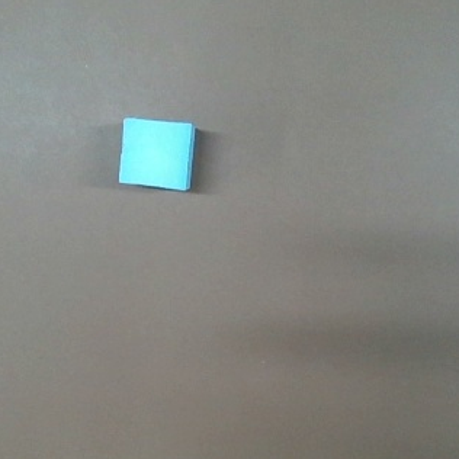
Q1. the blue block at (157, 156), width
[A] 25.4 inches
[B] 11.6 inches
[C] 2.4 inches
[D] 5.3 inches
A1. [C]

